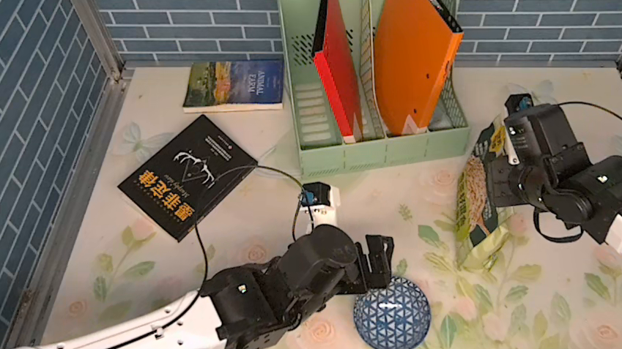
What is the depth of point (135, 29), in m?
1.193
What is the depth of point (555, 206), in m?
0.572
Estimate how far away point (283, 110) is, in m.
1.136
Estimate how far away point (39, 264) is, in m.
0.973
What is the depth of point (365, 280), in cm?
67.3
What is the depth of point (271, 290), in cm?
59.0
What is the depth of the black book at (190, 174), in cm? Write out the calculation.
Physical size: about 14.8 cm
Endpoints: (162, 147), (218, 202)
Size in pixels = sqrt((218 - 162)^2 + (202 - 147)^2) = 78 px
Focal length: about 540 px
Distance from the camera = focal length * physical size / size in pixels = 540 * 14.8 / 78 = 102.5 cm
